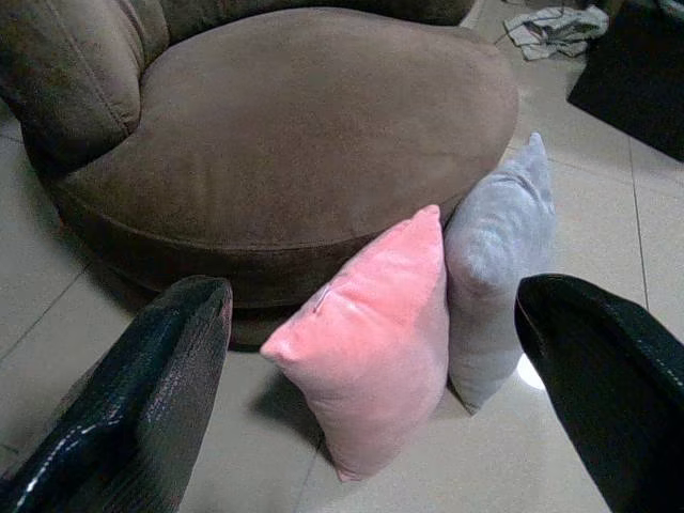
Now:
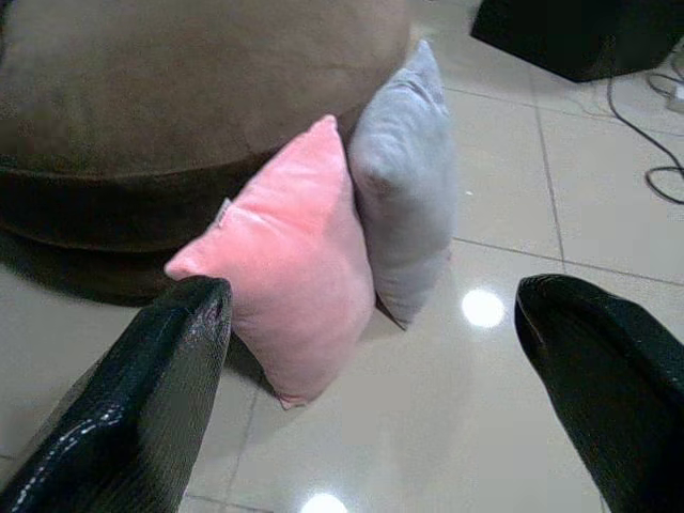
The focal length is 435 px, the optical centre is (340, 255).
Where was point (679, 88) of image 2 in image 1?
out of view
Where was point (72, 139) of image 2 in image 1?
[192, 208]
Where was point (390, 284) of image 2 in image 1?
[465, 368]
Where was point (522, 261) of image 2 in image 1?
hidden
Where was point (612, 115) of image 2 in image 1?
out of view
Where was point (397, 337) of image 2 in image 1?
[463, 420]
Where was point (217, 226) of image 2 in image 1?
[315, 310]
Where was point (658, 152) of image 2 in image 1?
out of view
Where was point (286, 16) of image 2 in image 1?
[401, 99]
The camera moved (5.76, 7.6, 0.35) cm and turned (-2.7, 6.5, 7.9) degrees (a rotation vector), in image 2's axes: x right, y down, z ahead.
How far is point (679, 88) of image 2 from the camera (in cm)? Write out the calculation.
Same point in image 1: out of view, so can't triangulate
Depth by eye ≈ 127.2 cm
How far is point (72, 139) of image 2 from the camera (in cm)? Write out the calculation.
Same point in image 1: (192, 208)
Lens distortion: small
With the camera's turn undone = (192, 208) rotated by (2.7, -6.5, -7.9) degrees = (127, 210)
Parallax in y = 210 - 139 = 71 px
Pixels from centre = 210 - 255 = -45 px
Depth = (focal length × move down - pixels from centre × move ahead) / parallax = (435 × 7.6 - (-45) × 0.35) / 71 = (3306 - (-15.75)) / 71 = 3321.75 / 71 = 46.8 cm
